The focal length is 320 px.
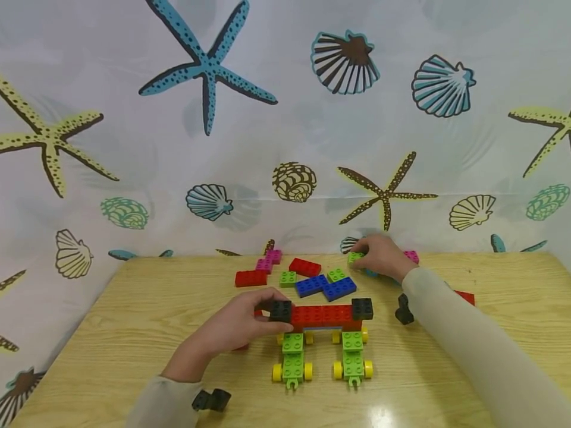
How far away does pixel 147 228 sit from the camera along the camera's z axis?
73.0 centimetres

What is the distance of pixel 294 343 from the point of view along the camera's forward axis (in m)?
0.505

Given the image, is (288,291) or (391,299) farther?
(288,291)

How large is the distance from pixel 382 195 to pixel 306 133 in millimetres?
203

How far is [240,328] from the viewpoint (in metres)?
0.452

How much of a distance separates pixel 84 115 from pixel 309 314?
49.1 centimetres

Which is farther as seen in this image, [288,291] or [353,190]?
[288,291]

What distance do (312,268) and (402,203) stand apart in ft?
0.808

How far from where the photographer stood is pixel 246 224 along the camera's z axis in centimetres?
69.0

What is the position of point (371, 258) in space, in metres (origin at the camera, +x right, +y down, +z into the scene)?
(0.168, 0.097, 0.599)

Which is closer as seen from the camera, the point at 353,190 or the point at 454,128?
the point at 454,128

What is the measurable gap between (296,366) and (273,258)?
27.4 cm

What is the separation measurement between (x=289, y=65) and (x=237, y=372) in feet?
1.764

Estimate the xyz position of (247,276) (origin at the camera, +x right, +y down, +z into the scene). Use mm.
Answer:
(-78, 146, 689)

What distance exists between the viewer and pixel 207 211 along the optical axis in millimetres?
665

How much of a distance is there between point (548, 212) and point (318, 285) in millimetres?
507

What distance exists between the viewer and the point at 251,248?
74.6 cm

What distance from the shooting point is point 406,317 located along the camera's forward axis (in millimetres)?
525

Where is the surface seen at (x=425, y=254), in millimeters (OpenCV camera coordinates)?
(327, 105, 706)

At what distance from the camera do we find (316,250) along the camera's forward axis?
0.732 m

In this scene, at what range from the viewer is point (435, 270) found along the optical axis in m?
0.662
